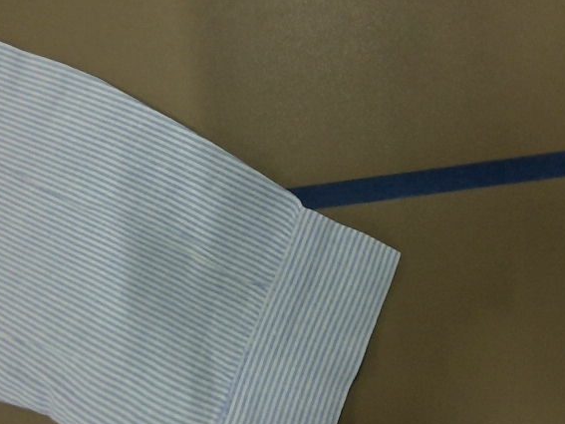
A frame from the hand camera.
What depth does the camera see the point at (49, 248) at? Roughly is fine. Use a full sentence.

Measured from the camera, the point at (49, 248) is 8 inches away.

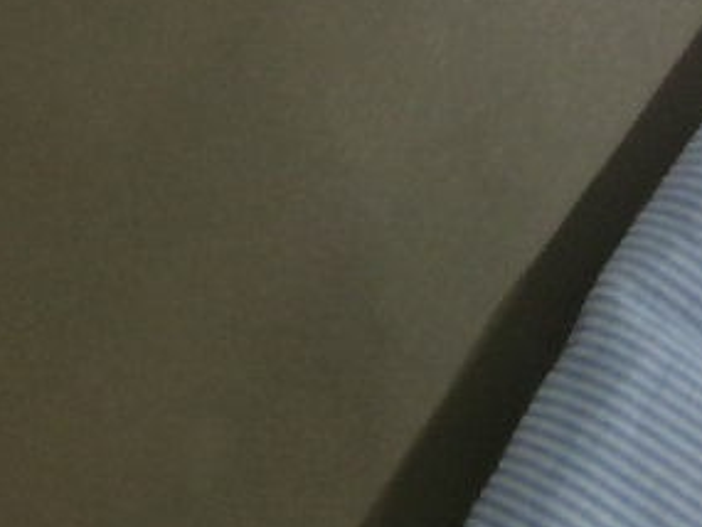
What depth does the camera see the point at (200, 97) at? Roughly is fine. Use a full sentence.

Measured from the camera, the point at (200, 97) is 6 inches away.

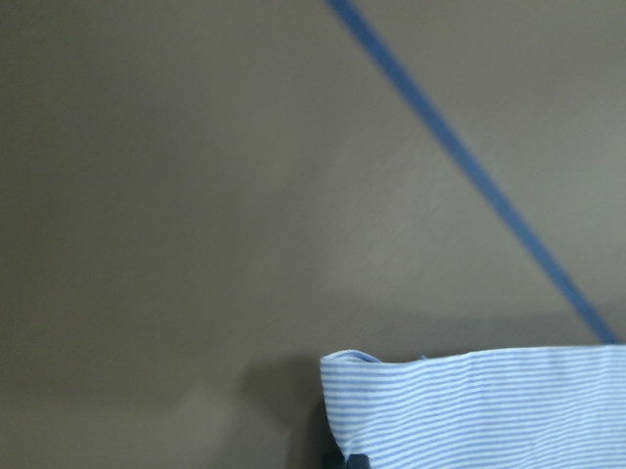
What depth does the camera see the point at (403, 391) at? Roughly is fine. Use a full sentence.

Measured from the camera, the point at (403, 391) is 7 inches away.

